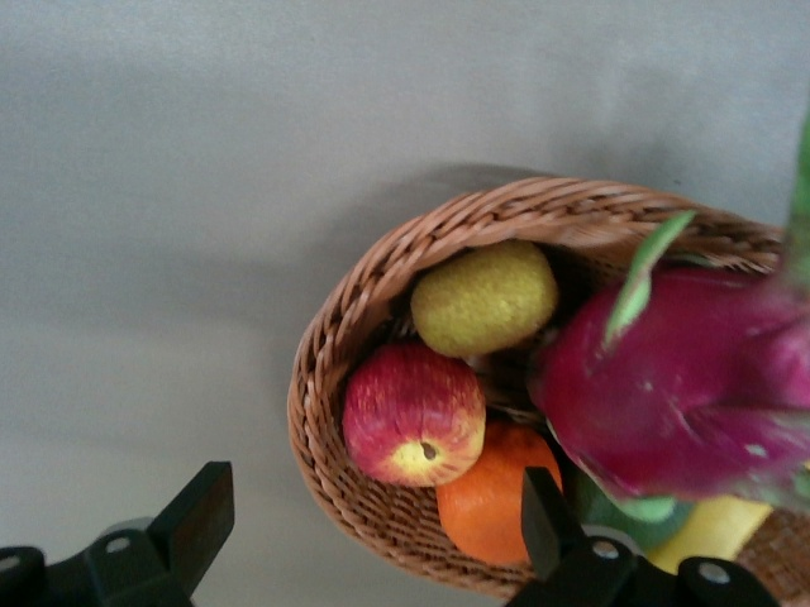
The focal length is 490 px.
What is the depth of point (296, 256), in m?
0.273
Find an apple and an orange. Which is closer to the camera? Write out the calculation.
Apple: pixel (414, 414), depth ≈ 21.8 cm
Orange: pixel (491, 506), depth ≈ 24.4 cm
Comparison: 21.8 < 24.4
Answer: apple
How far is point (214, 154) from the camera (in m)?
0.252
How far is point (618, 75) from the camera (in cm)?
23.0
